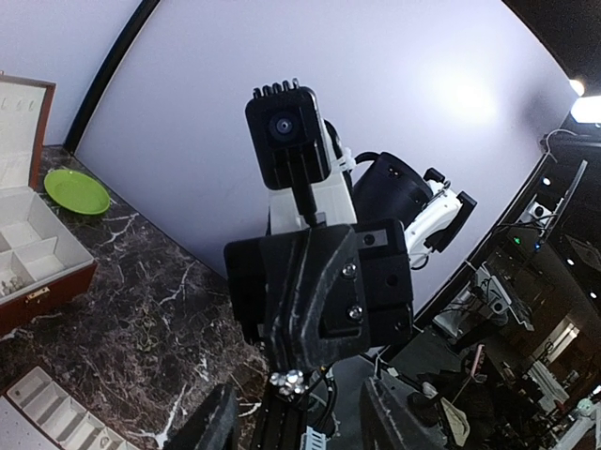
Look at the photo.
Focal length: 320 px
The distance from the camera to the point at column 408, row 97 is 62.9 cm.
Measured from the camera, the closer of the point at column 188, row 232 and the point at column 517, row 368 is the point at column 188, row 232.
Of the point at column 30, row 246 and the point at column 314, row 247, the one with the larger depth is the point at column 30, row 246.
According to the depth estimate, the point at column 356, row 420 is 53.7 cm from the camera.
